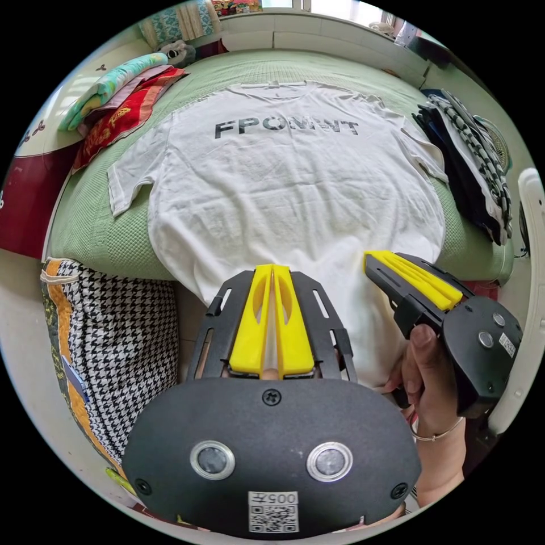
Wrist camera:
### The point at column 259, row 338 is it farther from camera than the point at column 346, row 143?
nope

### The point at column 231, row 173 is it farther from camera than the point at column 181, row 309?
nope

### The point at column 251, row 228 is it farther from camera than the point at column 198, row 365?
yep

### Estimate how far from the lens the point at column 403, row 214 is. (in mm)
198

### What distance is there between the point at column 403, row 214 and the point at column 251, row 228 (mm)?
242

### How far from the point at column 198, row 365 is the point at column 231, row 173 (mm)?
253

